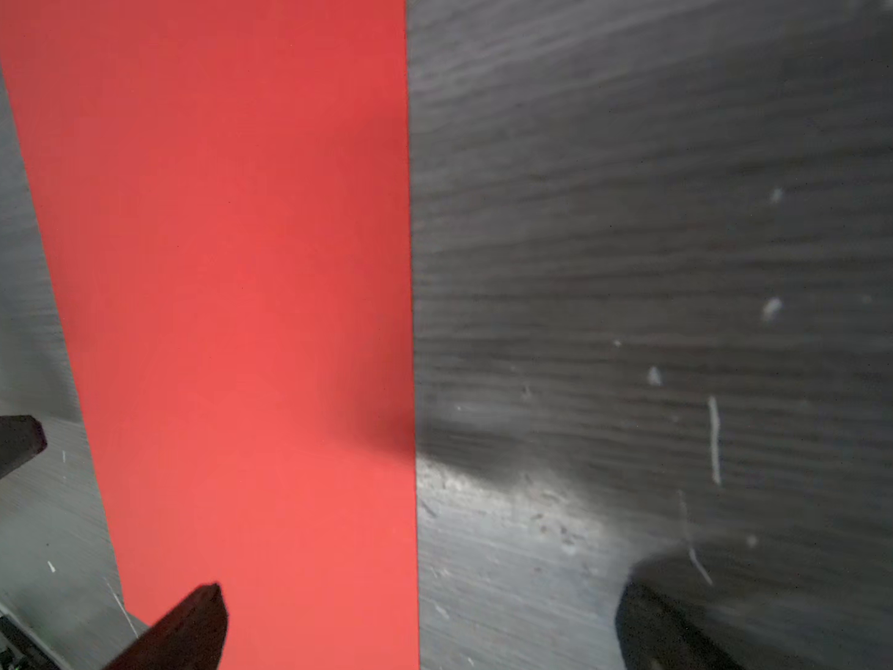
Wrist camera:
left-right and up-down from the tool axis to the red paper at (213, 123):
Left: 7 cm, up: 9 cm
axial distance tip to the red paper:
8 cm
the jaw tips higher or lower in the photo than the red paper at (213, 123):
Lower
